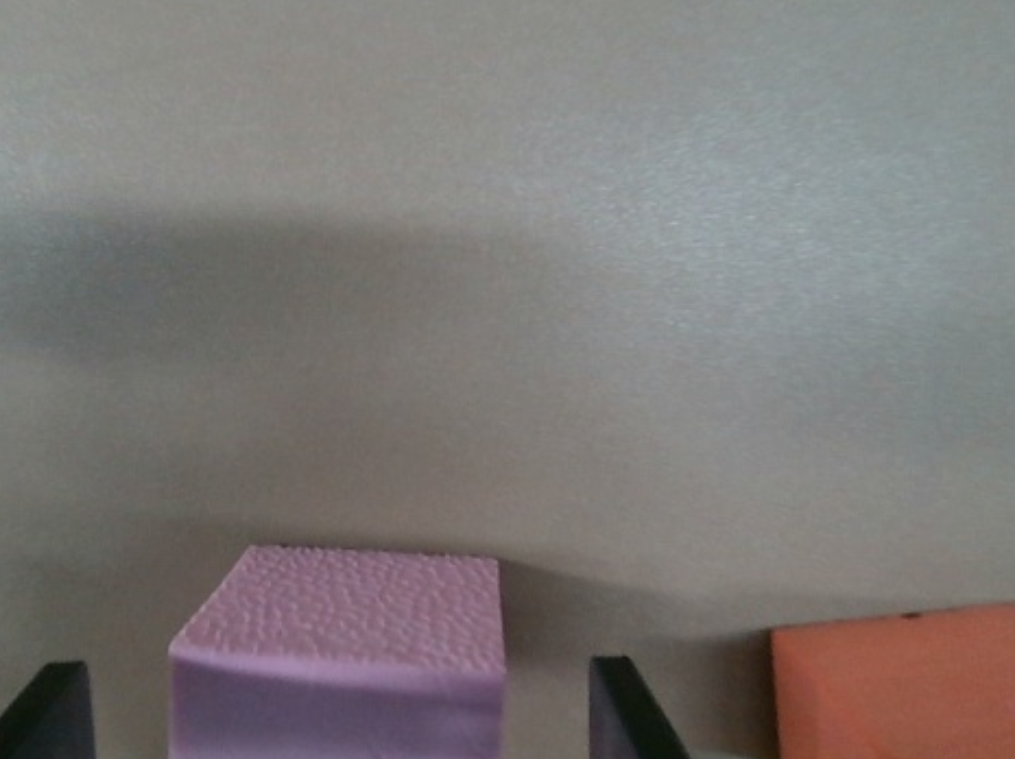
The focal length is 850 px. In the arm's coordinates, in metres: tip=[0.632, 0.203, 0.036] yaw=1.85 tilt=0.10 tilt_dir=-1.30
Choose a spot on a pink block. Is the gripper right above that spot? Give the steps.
Pink block: at (337, 699)
Where the gripper would land: (342, 670)
Error right in the picture ≈ 0.002 m
Error up in the picture ≈ 0.004 m
Picture right, in the arm's axes = (cos(yaw), sin(yaw)) = (cos(1.85), sin(1.85)) = (-0.276, 0.961)
Picture up, in the arm's axes = (-sin(yaw), cos(yaw)) = (-0.961, -0.276)
Move = error right * picture right + error up * picture up = 0.002 * (-0.276, 0.961) + 0.004 * (-0.961, -0.276) = (-0.004, 0.001) m
Goal = tip + move = (0.632, 0.203) + (-0.004, 0.001) = (0.628, 0.204) m
Distance to move = sqrt((-0.004)^2 + 0.001^2) = 0.004 m
Lined up (within 0.02 m)? 0.004 < 0.02, so yes
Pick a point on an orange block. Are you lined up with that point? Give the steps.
Orange block: at (926, 723)
Where the gripper would land: (342, 670)
Error right in the picture ≈ 0.111 m
Error up in the picture ≈ -0.009 m
Picture right, in the arm's axes = (cos(yaw), sin(yaw)) = (cos(1.85), sin(1.85)) = (-0.276, 0.961)
Picture up, in the arm's axes = (-sin(yaw), cos(yaw)) = (-0.961, -0.276)
Move = error right * picture right + error up * picture up = 0.111 * (-0.276, 0.961) + (-0.009) * (-0.961, -0.276) = (-0.022, 0.109) m
Goal = tip + move = (0.632, 0.203) + (-0.022, 0.109) = (0.610, 0.312) m
Distance to move = sqrt((-0.022)^2 + 0.109^2) = 0.111 m
Lined up (within 0.02 m)? 0.111 >= 0.02, so no
